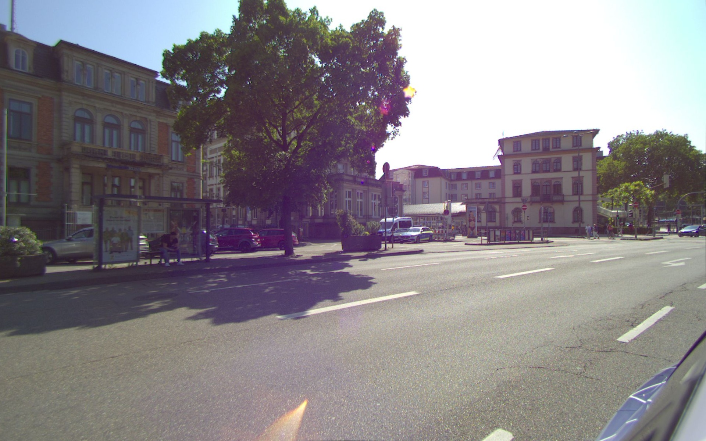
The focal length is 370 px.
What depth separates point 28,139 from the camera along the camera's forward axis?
78.1 feet

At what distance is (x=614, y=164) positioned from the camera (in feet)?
233

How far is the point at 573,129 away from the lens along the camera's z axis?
57348 mm

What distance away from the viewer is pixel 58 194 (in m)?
24.9

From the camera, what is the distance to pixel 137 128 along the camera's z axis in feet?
94.8

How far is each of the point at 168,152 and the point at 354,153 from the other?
1945 centimetres

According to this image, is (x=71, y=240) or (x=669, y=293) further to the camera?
(x=71, y=240)

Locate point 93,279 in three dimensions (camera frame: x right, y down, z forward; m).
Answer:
(-6.82, 1.62, 9.80)

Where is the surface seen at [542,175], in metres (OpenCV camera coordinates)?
(31.78, -6.41, 59.69)

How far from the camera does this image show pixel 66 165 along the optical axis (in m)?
24.4

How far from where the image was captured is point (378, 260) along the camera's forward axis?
14.4 m

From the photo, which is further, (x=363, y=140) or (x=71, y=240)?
(x=71, y=240)

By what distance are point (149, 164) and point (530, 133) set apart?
185 ft

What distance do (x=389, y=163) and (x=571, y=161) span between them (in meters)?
51.9

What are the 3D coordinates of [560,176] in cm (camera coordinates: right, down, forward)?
(3396, -617, 5850)

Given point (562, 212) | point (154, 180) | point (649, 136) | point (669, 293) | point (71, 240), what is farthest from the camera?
point (649, 136)

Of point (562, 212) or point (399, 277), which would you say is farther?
point (562, 212)

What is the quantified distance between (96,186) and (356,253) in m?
21.4

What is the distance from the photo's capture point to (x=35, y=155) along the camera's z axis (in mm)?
24017

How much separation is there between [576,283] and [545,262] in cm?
450

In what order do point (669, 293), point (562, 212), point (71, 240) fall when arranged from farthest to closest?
point (562, 212), point (71, 240), point (669, 293)

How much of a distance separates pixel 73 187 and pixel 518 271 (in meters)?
26.3

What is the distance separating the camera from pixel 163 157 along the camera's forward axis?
2822 centimetres
